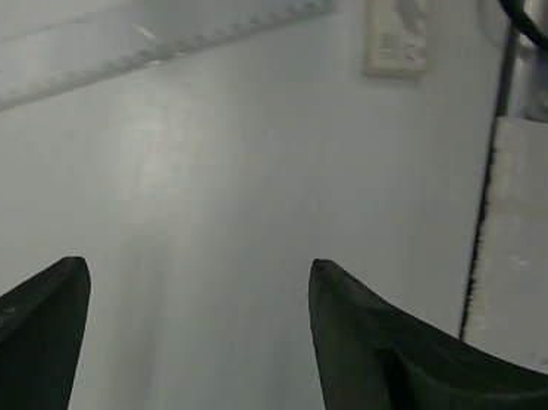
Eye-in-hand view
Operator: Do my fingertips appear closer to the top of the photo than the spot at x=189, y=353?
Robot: yes
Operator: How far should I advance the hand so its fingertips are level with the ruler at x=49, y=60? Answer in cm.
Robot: 16.0 cm
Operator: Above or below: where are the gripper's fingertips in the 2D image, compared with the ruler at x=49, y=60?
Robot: below
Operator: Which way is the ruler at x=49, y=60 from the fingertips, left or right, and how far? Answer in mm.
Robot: left: 80 mm
